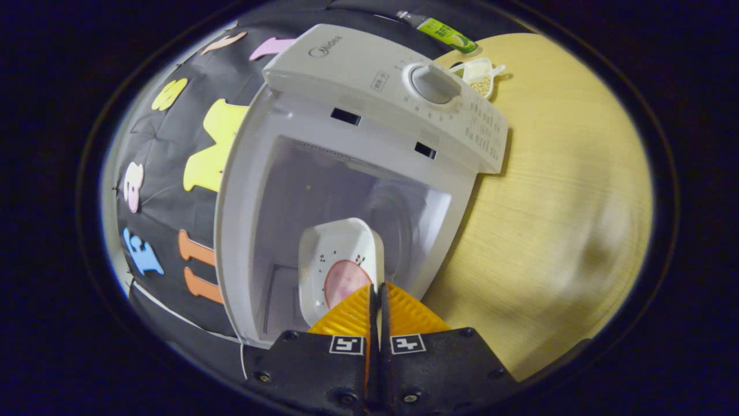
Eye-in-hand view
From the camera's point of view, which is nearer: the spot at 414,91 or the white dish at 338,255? the spot at 414,91
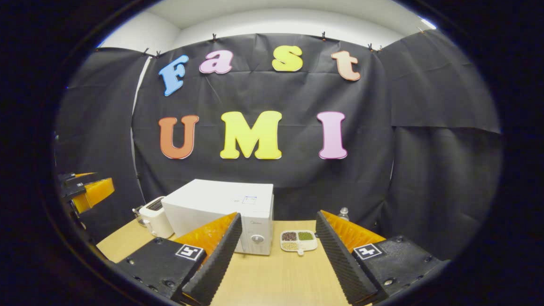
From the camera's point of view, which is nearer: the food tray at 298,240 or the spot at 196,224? the spot at 196,224
